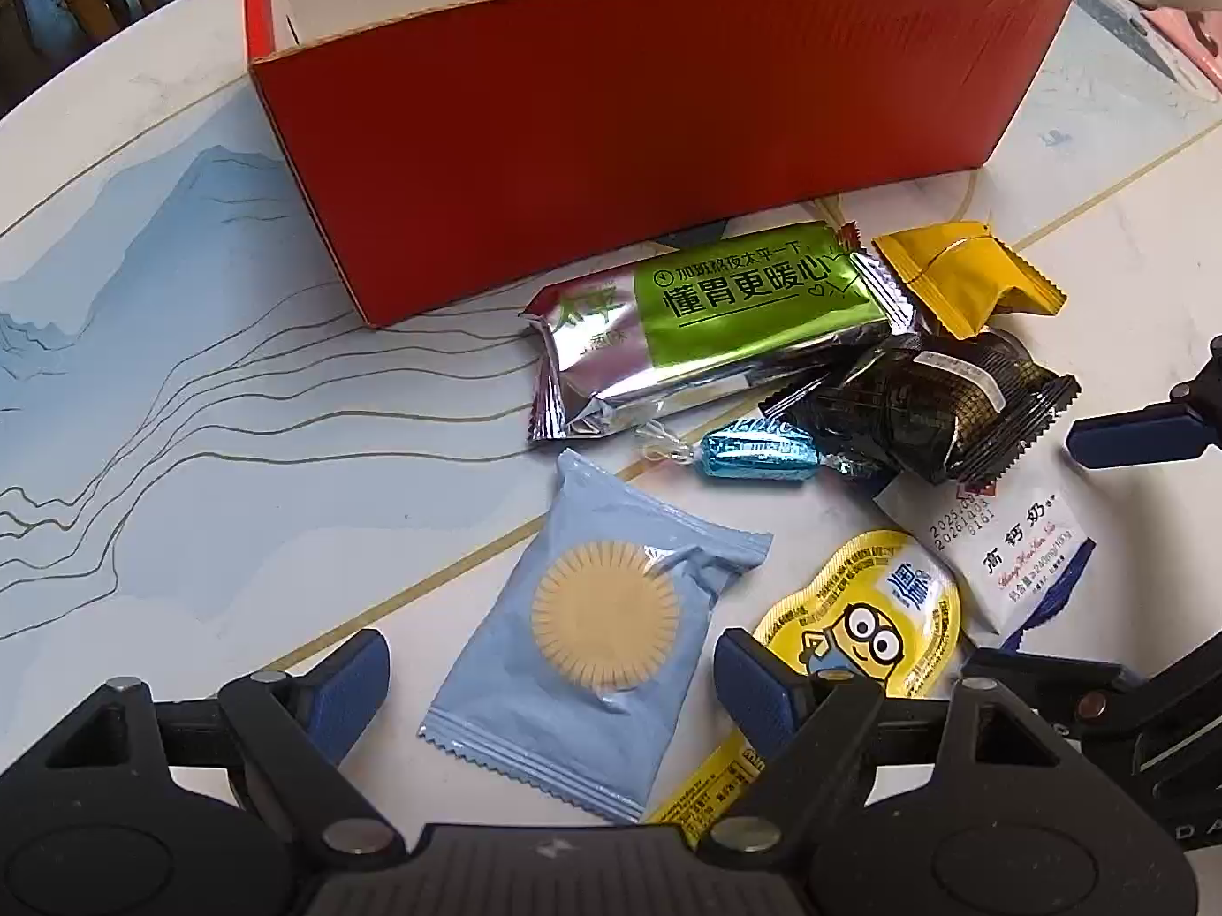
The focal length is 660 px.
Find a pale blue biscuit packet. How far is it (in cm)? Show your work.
Location: (595, 636)
Edge pixels: (525, 782), (659, 501)
Size in the image = √((659 - 525)² + (782 - 501)²) = 311 px
Actual size ≈ 8.0 cm
Distance from the camera = focal length · actual size / size in the image = 660 · 8.0 / 311 = 17.0 cm
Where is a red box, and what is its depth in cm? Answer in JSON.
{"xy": [648, 115], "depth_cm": 15.7}
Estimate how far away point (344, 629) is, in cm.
17.3
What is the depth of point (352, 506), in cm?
18.6
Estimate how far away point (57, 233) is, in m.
0.241
